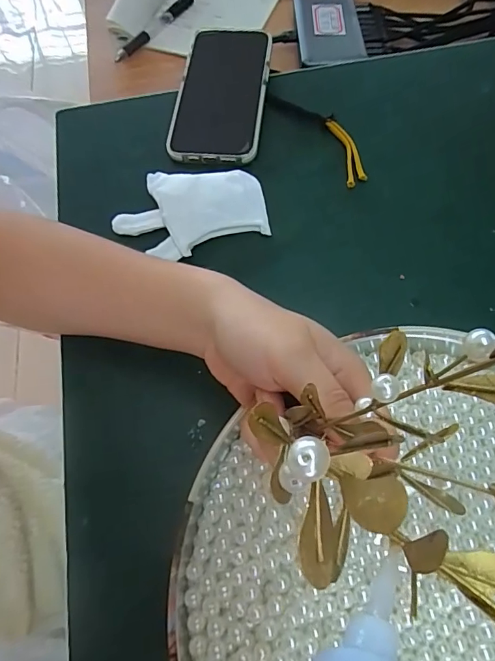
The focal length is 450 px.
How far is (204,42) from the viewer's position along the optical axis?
43.6 centimetres

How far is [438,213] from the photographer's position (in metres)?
0.365

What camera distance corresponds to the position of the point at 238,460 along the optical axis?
29.6 centimetres

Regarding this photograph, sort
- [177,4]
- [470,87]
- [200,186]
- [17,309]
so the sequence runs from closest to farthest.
[17,309] < [200,186] < [470,87] < [177,4]

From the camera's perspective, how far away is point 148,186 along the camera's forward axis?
38.8 centimetres

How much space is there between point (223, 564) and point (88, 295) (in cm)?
17.6

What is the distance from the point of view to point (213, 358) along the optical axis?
252mm

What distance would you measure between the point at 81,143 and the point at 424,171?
31.6 centimetres

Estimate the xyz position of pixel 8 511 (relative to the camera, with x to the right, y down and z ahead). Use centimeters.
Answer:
(-14.9, 11.2, 32.3)

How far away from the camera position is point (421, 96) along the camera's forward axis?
1.344ft

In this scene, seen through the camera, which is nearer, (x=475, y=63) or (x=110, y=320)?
(x=110, y=320)

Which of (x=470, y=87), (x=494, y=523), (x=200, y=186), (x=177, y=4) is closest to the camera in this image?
(x=494, y=523)

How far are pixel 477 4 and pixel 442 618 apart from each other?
2.014 feet

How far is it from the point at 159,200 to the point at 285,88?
0.182 m

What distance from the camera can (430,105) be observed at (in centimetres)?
40.6

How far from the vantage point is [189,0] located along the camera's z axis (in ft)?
1.750

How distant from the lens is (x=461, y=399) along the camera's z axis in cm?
29.3

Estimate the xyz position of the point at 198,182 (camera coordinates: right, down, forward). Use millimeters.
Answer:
(-39, -124, 375)

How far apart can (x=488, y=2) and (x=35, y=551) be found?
70.5 centimetres

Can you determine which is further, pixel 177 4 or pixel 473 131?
pixel 177 4

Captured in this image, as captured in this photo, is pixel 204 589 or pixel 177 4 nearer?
pixel 204 589

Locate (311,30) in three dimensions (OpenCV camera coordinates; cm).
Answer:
(7.0, -32.9, 46.4)

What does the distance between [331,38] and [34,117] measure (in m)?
0.420
